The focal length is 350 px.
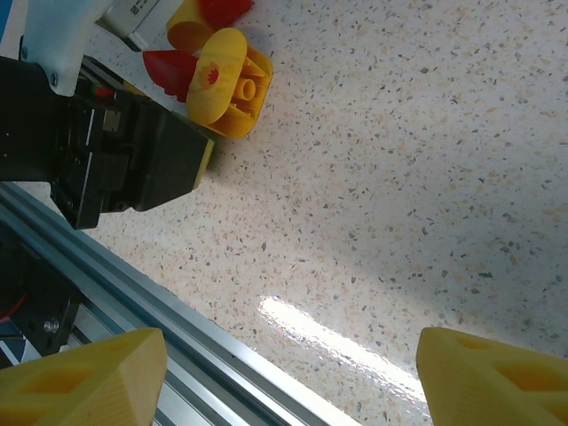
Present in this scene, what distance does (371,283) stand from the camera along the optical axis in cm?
18.8

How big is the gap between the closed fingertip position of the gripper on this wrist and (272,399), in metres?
0.139

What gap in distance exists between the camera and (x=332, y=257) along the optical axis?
0.657 feet

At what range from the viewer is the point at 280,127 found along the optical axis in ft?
0.747

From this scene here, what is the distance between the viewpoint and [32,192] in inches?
15.01

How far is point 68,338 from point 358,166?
0.996 feet

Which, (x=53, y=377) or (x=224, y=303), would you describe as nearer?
(x=53, y=377)

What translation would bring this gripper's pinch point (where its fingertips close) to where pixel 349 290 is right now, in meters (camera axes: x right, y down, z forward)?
(0.034, 0.007, 0.100)

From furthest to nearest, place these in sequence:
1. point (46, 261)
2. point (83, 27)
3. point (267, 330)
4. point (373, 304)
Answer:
point (46, 261), point (267, 330), point (373, 304), point (83, 27)

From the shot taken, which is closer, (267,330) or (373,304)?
(373,304)

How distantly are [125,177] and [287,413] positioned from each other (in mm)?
165

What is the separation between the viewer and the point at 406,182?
184 millimetres

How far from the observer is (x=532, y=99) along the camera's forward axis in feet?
0.526

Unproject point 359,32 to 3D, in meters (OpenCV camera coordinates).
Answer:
(0.045, -0.111, 0.207)

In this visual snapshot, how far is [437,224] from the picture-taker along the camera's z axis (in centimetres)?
17.5

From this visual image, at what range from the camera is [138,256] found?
281 mm

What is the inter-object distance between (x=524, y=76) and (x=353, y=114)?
8.4cm

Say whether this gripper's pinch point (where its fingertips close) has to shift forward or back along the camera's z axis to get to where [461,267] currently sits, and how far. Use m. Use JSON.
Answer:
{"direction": "forward", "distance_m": 0.074}

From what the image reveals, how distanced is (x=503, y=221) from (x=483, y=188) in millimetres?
18

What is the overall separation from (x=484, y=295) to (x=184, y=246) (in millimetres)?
195

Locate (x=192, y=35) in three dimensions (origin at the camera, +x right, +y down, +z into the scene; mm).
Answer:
(-70, -136, 258)

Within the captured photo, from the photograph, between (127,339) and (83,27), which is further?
(83,27)

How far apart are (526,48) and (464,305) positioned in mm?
126

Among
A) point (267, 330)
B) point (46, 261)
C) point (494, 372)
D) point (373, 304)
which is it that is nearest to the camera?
point (494, 372)

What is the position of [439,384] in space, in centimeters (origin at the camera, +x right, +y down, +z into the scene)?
(3.6, 4.0, 8.1)

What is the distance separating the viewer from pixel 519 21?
167 millimetres

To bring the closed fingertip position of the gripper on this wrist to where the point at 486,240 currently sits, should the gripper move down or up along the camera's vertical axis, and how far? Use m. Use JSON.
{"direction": "up", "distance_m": 0.023}
